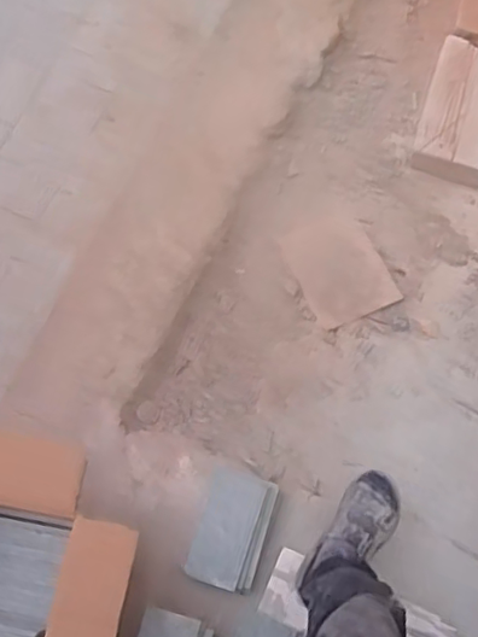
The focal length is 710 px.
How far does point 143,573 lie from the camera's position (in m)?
1.357

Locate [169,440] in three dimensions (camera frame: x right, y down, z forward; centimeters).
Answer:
(-14.4, 25.6, 145.9)

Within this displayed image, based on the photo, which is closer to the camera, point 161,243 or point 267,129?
point 161,243

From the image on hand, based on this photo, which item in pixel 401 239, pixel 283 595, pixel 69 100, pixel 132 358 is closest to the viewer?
pixel 283 595

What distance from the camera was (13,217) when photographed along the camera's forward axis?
185.4cm

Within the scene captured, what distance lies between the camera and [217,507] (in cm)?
130.1

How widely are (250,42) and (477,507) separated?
1251mm

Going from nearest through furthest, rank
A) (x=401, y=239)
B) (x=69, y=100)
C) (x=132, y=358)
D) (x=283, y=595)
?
(x=283, y=595) < (x=132, y=358) < (x=401, y=239) < (x=69, y=100)

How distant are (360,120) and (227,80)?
34.5 cm

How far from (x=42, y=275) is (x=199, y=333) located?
0.426 metres

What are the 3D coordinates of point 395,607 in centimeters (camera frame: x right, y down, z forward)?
(19.1, 35.3, 83.6)

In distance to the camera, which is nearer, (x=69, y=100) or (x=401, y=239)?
(x=401, y=239)

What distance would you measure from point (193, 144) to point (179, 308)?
419 millimetres

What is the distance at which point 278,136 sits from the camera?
1.744 meters

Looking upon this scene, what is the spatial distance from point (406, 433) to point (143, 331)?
614mm

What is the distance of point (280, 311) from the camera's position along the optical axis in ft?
5.341

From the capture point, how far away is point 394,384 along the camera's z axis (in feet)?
5.102

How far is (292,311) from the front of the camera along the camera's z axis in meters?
1.627

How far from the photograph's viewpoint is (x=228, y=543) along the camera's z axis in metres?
1.278

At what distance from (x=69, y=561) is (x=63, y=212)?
92.3 centimetres

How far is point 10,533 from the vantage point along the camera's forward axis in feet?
4.125

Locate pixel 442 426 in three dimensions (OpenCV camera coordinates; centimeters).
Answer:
(44.6, 23.7, 152.6)
